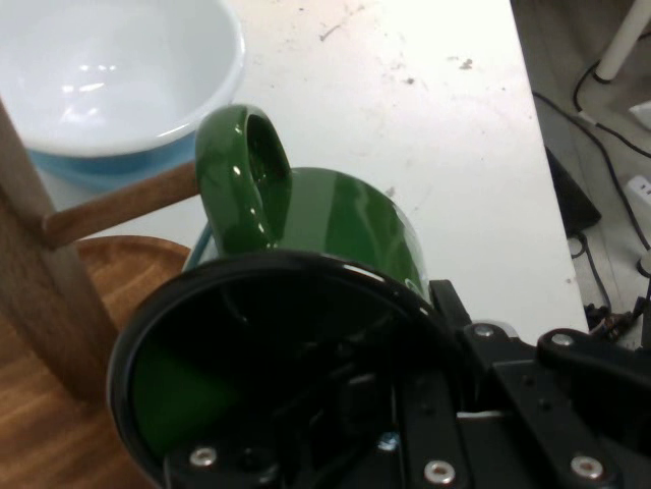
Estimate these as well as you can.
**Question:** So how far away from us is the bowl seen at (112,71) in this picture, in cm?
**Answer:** ~38.6 cm

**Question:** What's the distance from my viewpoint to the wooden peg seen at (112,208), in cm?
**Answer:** ~16.7 cm

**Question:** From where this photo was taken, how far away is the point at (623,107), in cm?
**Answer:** ~127.0 cm

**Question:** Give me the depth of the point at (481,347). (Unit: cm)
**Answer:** ~14.1 cm

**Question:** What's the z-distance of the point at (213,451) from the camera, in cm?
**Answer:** ~11.2 cm

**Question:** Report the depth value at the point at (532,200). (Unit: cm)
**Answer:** ~39.4 cm

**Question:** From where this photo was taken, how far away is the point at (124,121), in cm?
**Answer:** ~38.3 cm

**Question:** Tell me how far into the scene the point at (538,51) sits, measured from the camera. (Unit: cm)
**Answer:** ~133.9 cm

